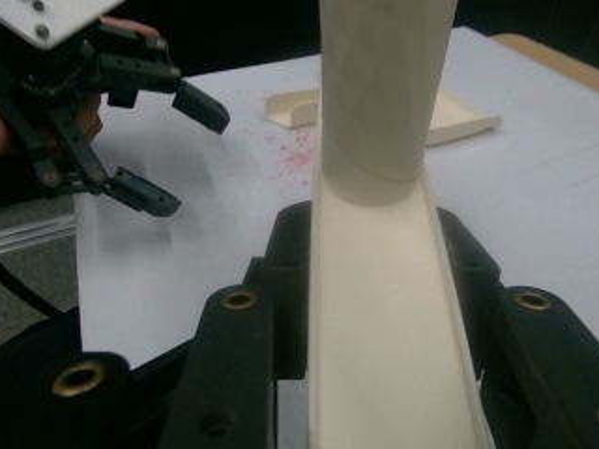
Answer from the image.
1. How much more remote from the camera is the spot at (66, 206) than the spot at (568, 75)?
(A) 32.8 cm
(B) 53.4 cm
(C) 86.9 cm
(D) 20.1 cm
(C)
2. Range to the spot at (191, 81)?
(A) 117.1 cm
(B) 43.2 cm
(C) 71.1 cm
(B)
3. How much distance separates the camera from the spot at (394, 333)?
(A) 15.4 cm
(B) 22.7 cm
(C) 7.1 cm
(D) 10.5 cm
(C)
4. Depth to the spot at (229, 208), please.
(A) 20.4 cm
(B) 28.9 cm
(B)
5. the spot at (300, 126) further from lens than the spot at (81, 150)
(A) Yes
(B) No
(A)
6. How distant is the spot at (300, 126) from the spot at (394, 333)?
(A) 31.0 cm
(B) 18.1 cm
(A)
